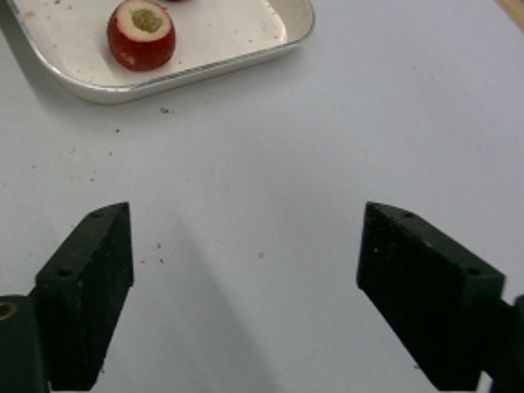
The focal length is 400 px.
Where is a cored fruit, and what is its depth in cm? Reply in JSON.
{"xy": [139, 26], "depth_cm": 18.2}
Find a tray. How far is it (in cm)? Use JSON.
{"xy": [241, 22], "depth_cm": 22.0}
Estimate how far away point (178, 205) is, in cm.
16.7
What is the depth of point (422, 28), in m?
0.277
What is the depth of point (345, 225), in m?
0.189
